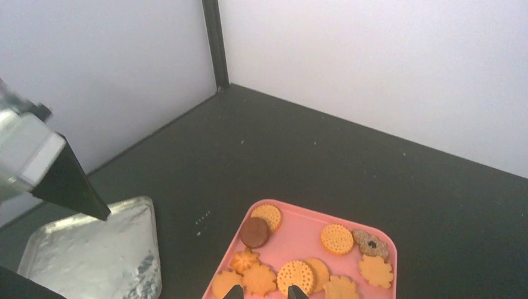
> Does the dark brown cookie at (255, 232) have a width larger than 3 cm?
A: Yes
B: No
A
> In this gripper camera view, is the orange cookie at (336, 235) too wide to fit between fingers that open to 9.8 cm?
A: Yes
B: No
B
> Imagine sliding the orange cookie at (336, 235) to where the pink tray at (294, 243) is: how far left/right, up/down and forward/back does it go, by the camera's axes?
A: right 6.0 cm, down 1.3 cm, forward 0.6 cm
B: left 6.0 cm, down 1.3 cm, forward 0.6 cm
B
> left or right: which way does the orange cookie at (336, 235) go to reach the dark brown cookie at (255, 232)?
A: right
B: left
B
